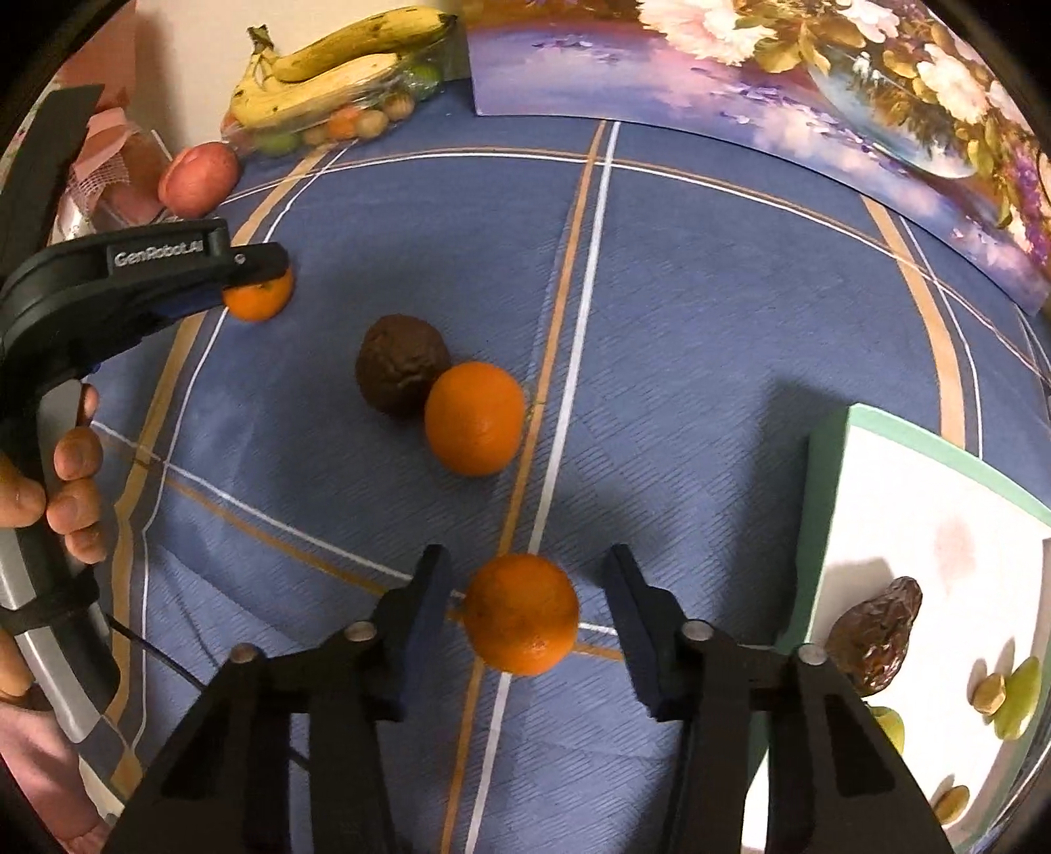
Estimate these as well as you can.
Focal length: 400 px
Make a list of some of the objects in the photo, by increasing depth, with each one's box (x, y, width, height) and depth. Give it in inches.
1. orange fruit: [463, 554, 116, 122]; 3.8 in
2. orange fruit: [424, 362, 102, 114]; 4.5 in
3. dark brown round fruit: [355, 315, 96, 103]; 5.0 in

